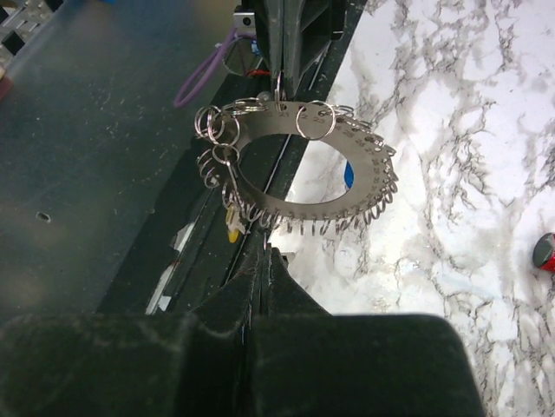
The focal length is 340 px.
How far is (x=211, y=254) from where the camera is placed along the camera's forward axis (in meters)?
0.401

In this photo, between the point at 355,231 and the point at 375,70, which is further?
the point at 375,70

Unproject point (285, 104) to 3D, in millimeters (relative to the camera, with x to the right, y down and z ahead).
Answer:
(3, -60, 193)

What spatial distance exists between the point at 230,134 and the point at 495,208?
33.8 cm

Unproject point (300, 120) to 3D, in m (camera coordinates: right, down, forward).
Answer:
(0.012, -0.053, 0.202)

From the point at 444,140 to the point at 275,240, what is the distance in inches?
10.09

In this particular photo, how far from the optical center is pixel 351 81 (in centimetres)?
49.6

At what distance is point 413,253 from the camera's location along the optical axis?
0.381 metres

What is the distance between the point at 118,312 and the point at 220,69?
1.220 ft

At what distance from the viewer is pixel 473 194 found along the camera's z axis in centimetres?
40.5

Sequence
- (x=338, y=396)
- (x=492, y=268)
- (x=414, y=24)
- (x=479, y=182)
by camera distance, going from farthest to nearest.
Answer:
1. (x=414, y=24)
2. (x=479, y=182)
3. (x=492, y=268)
4. (x=338, y=396)

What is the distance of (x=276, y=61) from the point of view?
184 mm

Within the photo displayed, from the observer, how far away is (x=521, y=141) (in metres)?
0.431

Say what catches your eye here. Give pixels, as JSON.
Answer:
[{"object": "yellow tag", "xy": [232, 224]}, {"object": "keyring", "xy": [368, 178]}]

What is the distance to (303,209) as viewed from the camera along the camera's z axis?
273mm

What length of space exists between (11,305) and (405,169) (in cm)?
49.8

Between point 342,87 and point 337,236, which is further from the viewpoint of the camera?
point 342,87

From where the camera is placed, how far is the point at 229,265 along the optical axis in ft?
1.296
